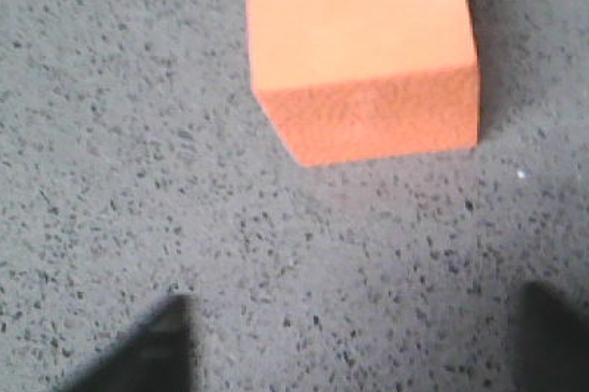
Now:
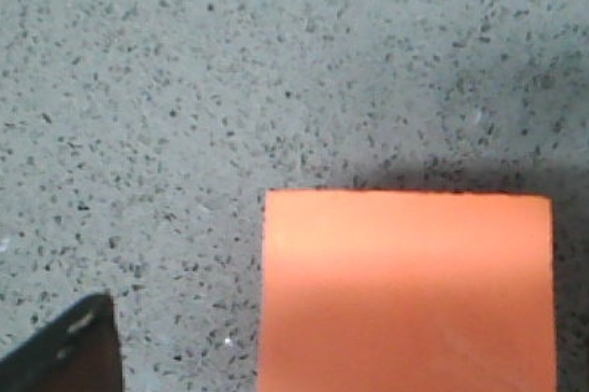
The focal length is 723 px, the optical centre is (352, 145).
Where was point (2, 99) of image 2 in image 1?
out of view
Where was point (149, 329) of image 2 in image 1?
[181, 96]
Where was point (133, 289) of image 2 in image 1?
[166, 71]
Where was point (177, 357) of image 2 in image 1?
[205, 111]
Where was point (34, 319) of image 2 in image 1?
[93, 102]
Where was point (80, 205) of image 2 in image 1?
[119, 20]
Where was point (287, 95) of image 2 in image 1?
out of view
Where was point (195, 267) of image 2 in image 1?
[211, 48]
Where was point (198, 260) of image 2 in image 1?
[213, 42]
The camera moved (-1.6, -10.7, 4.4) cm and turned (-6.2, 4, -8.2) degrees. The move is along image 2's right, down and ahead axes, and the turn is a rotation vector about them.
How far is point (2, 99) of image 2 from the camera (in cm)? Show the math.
Same point in image 1: out of view, so can't triangulate
Depth by eye ≈ 22.4 cm
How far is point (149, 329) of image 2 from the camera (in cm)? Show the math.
Same point in image 1: (181, 96)
Lens distortion: small
Corrected for the turn = (181, 96) rotated by (6.2, -4, 8.2) degrees = (139, -14)
Parallax in y = -14 - 329 = -343 px
Pixels from centre = -14 - 145 = -159 px
Depth = (focal length * move down - pixels from centre * move ahead) / parallax = (723 * (-10.7) - (-159) * 4.4) / (-343) = (-7736.1 - (-699.6)) / (-343) = -7036.5 / (-343) = 20.5 cm
